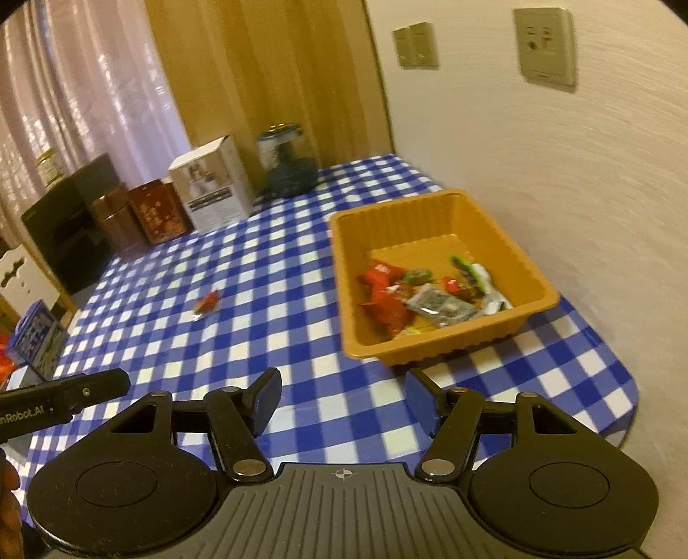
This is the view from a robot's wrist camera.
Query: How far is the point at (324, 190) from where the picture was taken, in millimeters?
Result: About 702 mm.
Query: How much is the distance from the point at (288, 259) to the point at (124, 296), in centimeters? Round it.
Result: ~39 cm
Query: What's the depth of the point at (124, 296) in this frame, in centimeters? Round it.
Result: Looks like 57 cm.
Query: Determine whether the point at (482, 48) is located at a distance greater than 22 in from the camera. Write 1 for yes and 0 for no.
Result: 0
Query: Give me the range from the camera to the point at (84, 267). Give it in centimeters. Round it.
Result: 85 cm, roughly.
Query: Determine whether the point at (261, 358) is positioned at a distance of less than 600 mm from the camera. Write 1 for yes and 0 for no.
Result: 1
